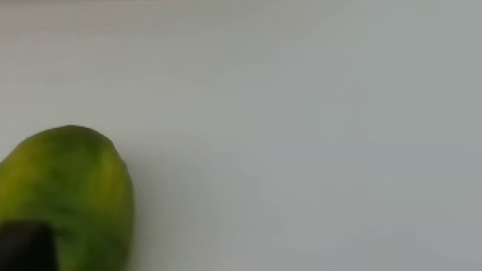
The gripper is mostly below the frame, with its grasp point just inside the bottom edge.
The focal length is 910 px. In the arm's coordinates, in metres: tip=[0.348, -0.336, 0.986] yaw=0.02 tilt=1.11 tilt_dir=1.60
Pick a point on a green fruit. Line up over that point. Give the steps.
Green fruit: at (64, 178)
Spot straight below the gripper: below the image
Error right in the image ≈ -0.133 m
Error up in the image ≈ 0.145 m
Image right, in the arm's axes = (cos(yaw), sin(yaw)) = (cos(0.02), sin(0.02)) = (1.000, 0.020)
Image up, in the arm's axes = (-sin(yaw), cos(yaw)) = (-0.020, 1.000)
Move = error right · image right + error up · image up = -0.133 · (1.000, 0.020) + 0.145 · (-0.020, 1.000) = (-0.136, 0.142) m
Target = tip + move = (0.348, -0.336) + (-0.136, 0.142) = (0.212, -0.194) m
Distance to move = √((-0.136)² + 0.142²) = 0.197 m
Already lined up (within 0.02 m)? 0.197 ≥ 0.02, so no
